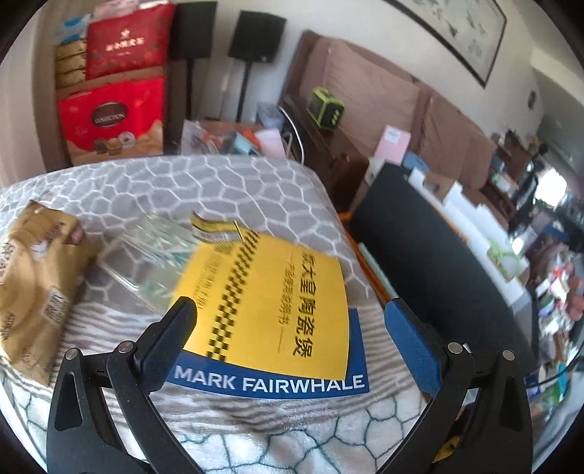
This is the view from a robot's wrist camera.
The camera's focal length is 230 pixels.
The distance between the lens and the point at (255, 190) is 262 mm.
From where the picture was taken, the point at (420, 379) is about 62 mm away.
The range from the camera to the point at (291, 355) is 130 mm.
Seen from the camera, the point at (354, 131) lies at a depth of 799 mm.
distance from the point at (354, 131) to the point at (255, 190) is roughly 710 mm
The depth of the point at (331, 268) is 198 mm.
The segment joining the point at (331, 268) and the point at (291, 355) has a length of 90 mm.
